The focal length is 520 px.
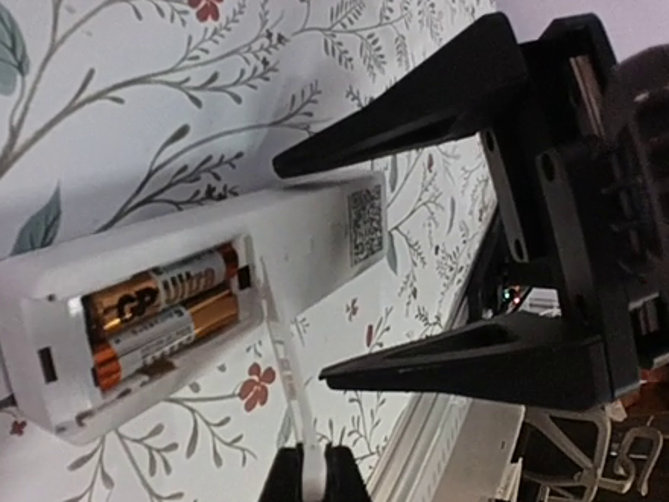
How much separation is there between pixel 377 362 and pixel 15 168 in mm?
110

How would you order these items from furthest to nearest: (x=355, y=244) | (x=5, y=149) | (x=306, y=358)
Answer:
1. (x=306, y=358)
2. (x=355, y=244)
3. (x=5, y=149)

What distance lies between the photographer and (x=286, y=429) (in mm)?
188

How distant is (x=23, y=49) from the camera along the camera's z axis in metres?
0.087

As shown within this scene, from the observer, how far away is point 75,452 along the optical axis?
107mm

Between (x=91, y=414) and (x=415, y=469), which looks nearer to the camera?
(x=91, y=414)

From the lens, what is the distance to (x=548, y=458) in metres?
1.670

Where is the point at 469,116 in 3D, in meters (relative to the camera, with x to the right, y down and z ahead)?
(0.038, -0.037, 0.138)

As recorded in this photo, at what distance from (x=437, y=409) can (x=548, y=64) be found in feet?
0.915

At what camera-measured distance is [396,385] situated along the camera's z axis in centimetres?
14.4

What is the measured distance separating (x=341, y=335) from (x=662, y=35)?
1.739ft

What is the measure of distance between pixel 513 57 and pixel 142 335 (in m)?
0.107

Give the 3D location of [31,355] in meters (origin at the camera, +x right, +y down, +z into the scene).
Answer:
(-0.053, 0.020, 0.080)

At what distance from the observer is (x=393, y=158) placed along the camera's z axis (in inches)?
10.07

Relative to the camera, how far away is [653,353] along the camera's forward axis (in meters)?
0.125

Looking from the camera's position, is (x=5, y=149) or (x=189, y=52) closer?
(x=5, y=149)

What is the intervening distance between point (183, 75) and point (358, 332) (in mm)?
144

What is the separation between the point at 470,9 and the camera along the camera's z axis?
38.9cm

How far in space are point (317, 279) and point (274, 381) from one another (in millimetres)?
47

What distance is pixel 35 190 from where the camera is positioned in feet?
0.310

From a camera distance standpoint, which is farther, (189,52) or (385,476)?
(385,476)

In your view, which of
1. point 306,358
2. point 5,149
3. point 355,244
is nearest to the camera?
point 5,149

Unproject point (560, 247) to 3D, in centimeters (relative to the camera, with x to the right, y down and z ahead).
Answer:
(6.3, 0.0, 13.7)
